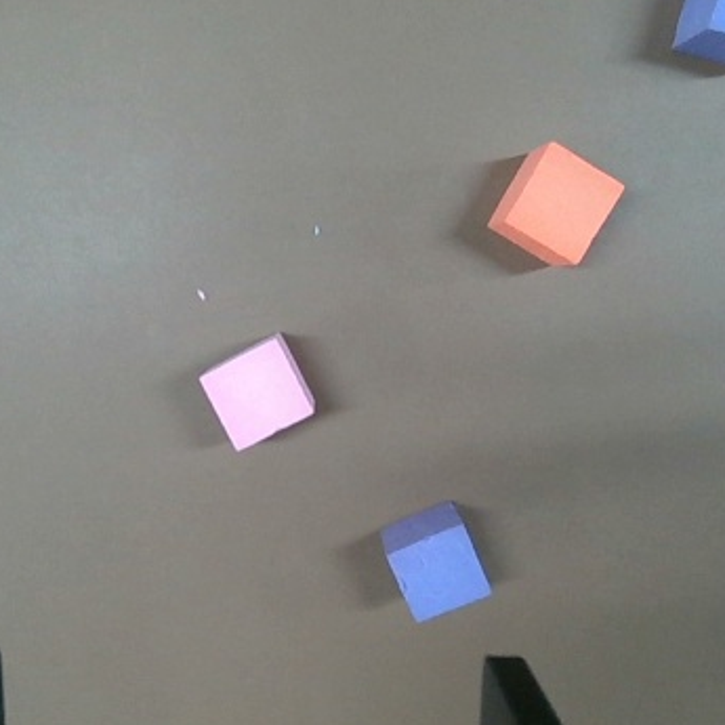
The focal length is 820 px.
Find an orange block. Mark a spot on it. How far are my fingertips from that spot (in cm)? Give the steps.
Where the fingertips would meet: pixel (243, 697), depth ≈ 16.4 cm
Orange block: pixel (551, 213), depth ≈ 55.5 cm
Ahead = object depth − fingertip depth = 55.5 − 16.4 = 39.1 cm
Right of the fingertips ≈ 18.6 cm
Down from the fingertips ≈ -18.3 cm
Straight-line distance = √(ahead² + right² + down²) = √(39.1² + 18.6² + (-18.3)²) = 47.0 cm
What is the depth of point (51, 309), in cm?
62.8
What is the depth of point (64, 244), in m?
0.62
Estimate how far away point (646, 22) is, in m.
0.60
